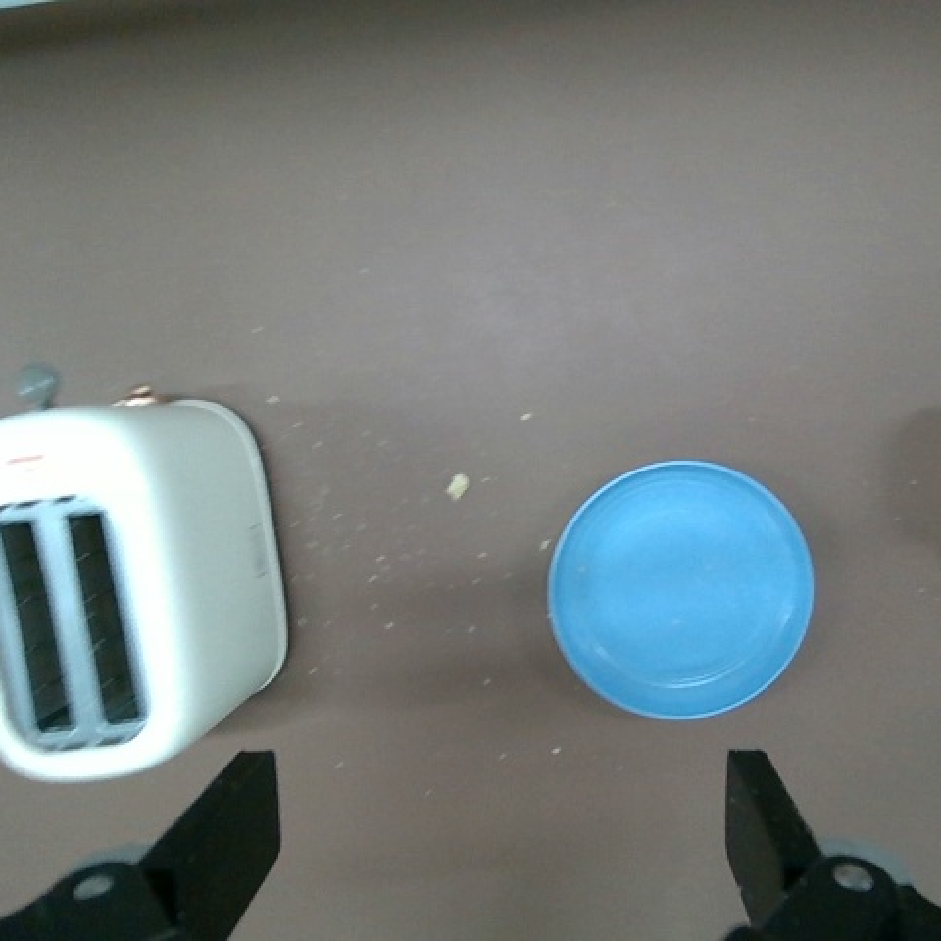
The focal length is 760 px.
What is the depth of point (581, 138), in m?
0.565
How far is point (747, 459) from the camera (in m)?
0.586
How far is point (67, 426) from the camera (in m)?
0.432
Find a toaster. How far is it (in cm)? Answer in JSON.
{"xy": [108, 538], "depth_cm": 43.8}
